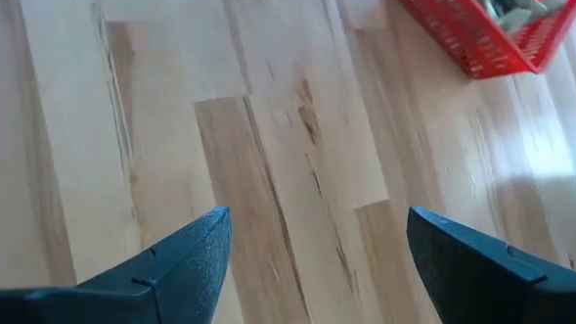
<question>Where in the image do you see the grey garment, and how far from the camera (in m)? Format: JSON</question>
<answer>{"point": null, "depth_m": null}</answer>
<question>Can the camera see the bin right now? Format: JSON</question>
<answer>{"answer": true}</answer>
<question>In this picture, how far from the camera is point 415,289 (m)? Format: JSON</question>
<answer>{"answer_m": 0.247}</answer>
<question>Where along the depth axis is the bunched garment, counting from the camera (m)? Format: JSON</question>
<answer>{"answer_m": null}</answer>
